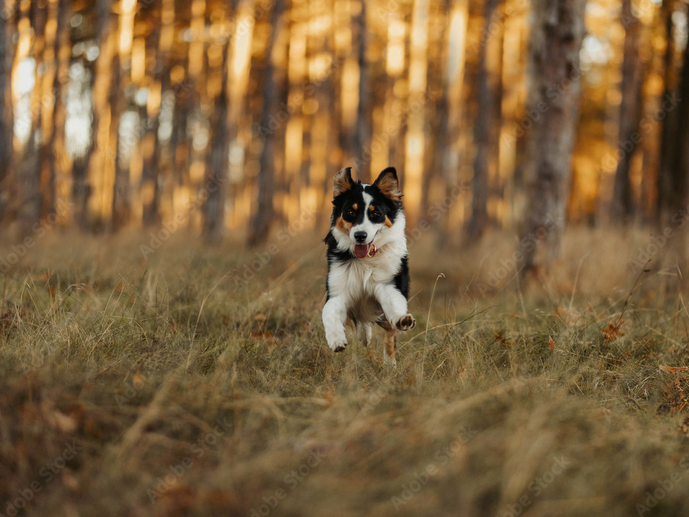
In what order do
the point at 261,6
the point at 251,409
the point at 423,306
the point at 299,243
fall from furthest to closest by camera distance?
the point at 261,6 → the point at 299,243 → the point at 423,306 → the point at 251,409

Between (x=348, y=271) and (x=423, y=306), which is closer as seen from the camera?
(x=348, y=271)

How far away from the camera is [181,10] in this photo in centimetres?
1882

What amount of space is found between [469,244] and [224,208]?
624 centimetres

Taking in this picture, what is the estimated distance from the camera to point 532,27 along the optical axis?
734cm

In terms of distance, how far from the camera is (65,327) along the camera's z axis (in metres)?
3.70

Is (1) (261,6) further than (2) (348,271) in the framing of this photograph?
Yes

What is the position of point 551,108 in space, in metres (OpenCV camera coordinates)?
(2.72, -1.97, 7.27)

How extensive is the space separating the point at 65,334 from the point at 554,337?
141 inches

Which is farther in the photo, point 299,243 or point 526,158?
point 299,243

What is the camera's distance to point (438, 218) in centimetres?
1343

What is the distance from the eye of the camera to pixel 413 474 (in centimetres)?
224

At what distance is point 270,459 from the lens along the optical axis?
2283mm

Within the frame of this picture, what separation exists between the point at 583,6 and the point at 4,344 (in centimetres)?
729

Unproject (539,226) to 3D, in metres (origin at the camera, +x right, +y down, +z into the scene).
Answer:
(2.58, -0.43, 7.34)

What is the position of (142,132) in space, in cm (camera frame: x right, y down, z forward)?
(-754, -469, 2064)

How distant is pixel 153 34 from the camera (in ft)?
65.5

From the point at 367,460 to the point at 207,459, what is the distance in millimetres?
693

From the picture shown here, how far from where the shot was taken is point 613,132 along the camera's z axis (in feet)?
72.2

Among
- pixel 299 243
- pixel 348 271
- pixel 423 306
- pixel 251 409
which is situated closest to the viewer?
pixel 251 409

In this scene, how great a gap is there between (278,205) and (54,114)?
43.0 ft

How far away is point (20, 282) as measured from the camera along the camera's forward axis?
5.17m

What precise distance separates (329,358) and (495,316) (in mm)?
1943
